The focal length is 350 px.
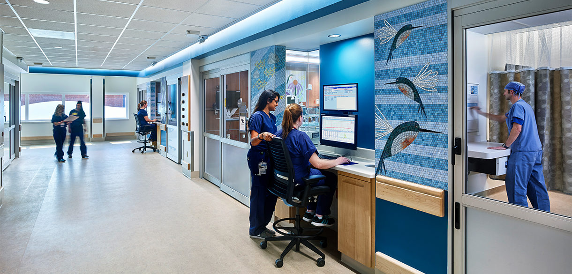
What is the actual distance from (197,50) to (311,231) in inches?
149

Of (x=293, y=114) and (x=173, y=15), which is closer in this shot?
(x=293, y=114)

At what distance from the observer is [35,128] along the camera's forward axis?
36.7ft

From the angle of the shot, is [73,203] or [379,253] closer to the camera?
[379,253]

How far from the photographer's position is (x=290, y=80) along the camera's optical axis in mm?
4422

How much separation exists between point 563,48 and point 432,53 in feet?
2.31

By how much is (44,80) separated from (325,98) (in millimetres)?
11135

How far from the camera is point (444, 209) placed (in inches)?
91.0

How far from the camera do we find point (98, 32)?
17.1 ft

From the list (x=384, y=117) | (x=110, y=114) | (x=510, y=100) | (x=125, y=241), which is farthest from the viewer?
(x=110, y=114)

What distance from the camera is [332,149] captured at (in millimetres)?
3828

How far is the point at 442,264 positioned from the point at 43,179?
6.62 meters

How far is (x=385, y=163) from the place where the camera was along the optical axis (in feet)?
8.88

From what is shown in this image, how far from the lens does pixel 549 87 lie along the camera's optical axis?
1.87 meters

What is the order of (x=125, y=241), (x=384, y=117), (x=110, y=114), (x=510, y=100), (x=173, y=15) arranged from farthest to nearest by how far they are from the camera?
1. (x=110, y=114)
2. (x=173, y=15)
3. (x=125, y=241)
4. (x=384, y=117)
5. (x=510, y=100)

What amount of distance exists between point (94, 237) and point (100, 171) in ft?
12.3

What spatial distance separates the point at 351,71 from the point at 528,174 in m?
1.99

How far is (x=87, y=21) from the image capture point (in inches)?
178

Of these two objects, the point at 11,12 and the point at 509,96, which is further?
the point at 11,12

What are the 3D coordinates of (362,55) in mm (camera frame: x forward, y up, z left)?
(3494, 808, -759)

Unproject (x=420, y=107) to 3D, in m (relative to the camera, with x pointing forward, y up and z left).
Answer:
(2.43, 0.20, -0.93)

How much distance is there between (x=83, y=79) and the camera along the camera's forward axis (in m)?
11.8

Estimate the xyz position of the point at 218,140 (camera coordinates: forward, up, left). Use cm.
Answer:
(571, -6, 109)
